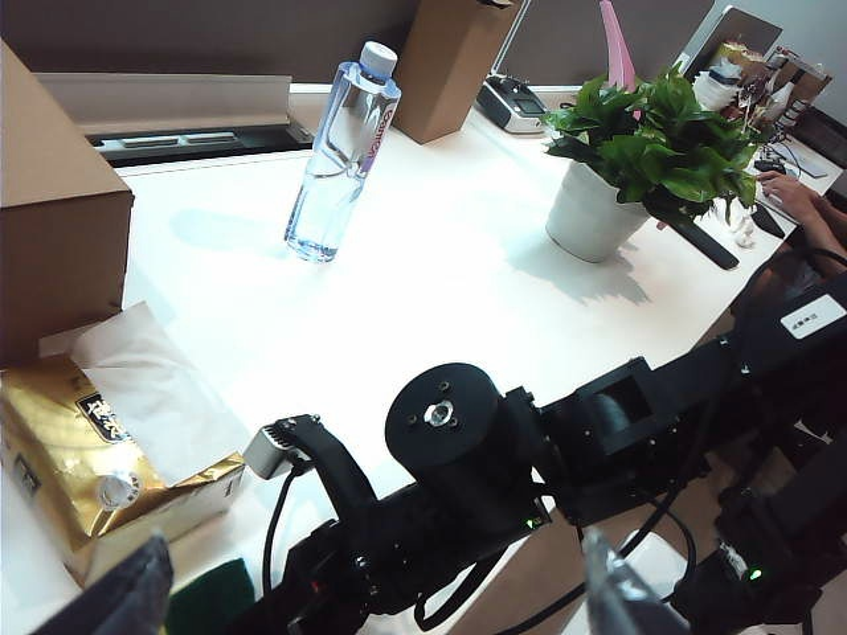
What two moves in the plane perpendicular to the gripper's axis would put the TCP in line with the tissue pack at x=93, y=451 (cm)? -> left 19.2 centimetres; down 15.9 centimetres
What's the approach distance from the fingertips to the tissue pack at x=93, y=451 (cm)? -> 20.4 centimetres
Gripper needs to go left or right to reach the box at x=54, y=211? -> left
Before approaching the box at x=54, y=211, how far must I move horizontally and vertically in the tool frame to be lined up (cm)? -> left 20.1 centimetres; down 2.9 centimetres
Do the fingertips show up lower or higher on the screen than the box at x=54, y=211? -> lower
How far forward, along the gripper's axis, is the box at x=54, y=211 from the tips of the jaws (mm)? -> 251 millimetres
